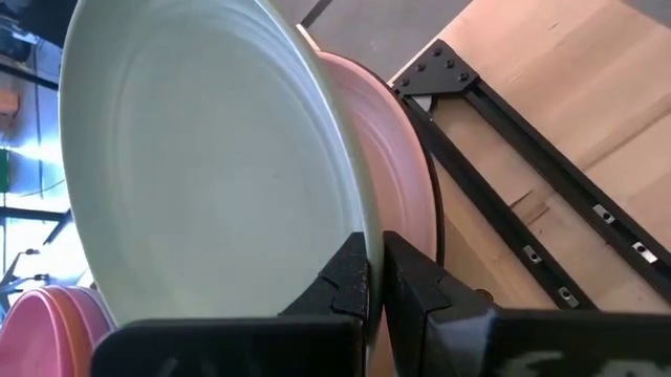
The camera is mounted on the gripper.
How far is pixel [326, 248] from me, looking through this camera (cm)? Estimated at 13 cm.
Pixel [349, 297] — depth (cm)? Looks like 6 cm.
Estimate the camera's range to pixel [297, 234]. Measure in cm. Its depth is about 14 cm.
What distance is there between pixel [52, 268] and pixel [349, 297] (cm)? The distance is about 366 cm.
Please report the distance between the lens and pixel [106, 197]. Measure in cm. Looks like 19 cm.
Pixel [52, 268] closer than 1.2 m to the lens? No.
